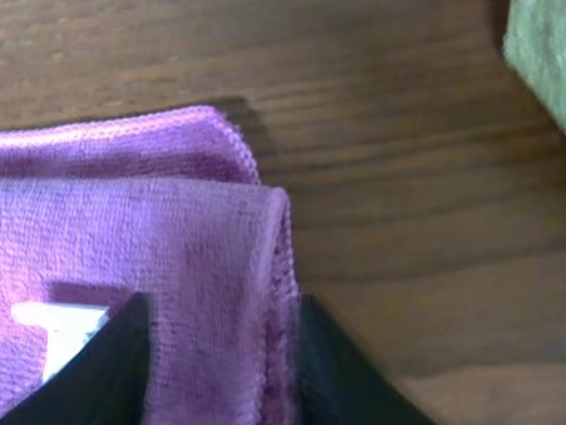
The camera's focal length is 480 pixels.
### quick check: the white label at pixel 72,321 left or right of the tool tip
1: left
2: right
1

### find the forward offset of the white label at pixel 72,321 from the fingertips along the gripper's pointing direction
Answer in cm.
1.7 centimeters.

